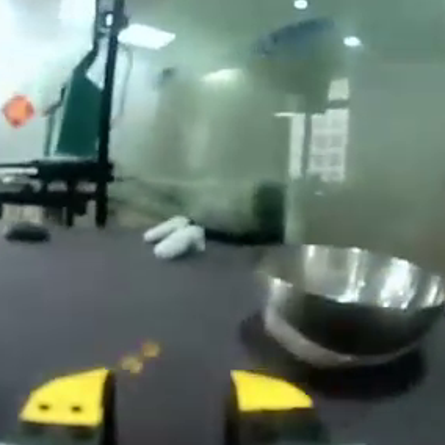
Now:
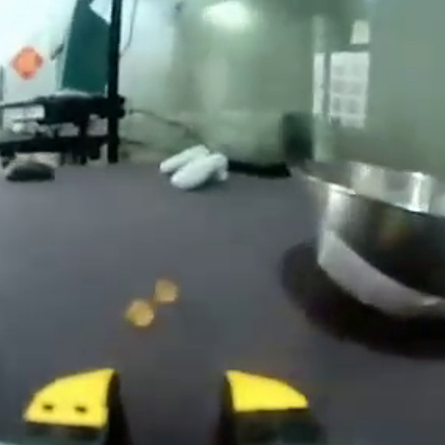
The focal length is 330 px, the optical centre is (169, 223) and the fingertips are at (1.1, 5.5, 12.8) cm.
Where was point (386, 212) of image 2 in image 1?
[310, 300]
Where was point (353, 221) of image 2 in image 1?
[288, 305]
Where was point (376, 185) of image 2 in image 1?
[321, 265]
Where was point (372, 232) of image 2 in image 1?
[301, 313]
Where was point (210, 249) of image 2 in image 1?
[186, 316]
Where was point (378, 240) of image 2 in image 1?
[305, 318]
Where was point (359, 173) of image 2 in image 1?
[307, 255]
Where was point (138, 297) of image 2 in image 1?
[129, 355]
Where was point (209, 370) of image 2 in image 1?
[190, 409]
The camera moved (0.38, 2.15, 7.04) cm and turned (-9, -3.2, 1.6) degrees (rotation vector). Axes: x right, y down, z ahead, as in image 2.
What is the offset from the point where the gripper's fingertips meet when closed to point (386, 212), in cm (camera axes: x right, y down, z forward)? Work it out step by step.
In image 1: (310, 300)
Lens distortion: too large to triangulate
Depth by eye ~ 13.4 cm
Right of the camera ~ 10.4 cm
Down from the camera ~ -0.5 cm
Offset = (right, down, depth) - fingertips = (10.4, -0.5, 13.4) - (1.1, 5.5, 12.8) = (9.3, -6.0, 0.6) cm
Between the fingers? no
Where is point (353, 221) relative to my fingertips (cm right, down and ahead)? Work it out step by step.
In image 1: (288, 305)
Lens distortion: too large to triangulate
Depth by eye ~ 15.3 cm
Right of the camera ~ 9.5 cm
Down from the camera ~ -0.1 cm
Offset = (right, down, depth) - fingertips = (9.5, -0.1, 15.3) - (1.1, 5.5, 12.8) = (8.4, -5.6, 2.5) cm
Between the fingers? no
